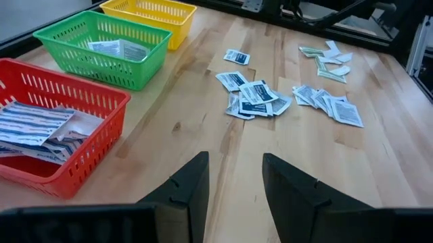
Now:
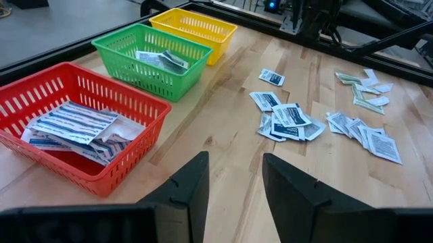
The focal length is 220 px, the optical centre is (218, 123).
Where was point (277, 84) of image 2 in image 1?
[242, 63]
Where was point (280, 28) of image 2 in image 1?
[242, 6]
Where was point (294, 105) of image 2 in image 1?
[261, 82]
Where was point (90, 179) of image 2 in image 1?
[44, 181]
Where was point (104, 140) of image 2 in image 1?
[60, 139]
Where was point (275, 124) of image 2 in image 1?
[243, 103]
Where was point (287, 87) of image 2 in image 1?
[253, 65]
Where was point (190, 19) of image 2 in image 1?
[146, 3]
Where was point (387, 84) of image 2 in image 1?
[347, 53]
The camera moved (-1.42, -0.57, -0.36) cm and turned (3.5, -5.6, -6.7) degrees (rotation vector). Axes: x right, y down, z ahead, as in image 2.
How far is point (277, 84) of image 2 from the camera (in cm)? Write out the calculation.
Match in image 1: (242, 63)
Lens distortion: small
Corrected for the turn = (242, 63) rotated by (-3.5, 5.6, 6.7) degrees = (270, 81)
Shift in x = 270 - 277 = -7 px, too small to triangulate
Depth ≈ 43.0 cm
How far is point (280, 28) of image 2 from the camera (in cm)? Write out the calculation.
Match in image 1: (242, 6)
Lens distortion: small
Corrected for the turn = (242, 6) rotated by (-3.5, 5.6, 6.7) degrees = (276, 26)
Shift in x = 276 - 280 = -4 px, too small to triangulate
Depth ≈ 63.8 cm
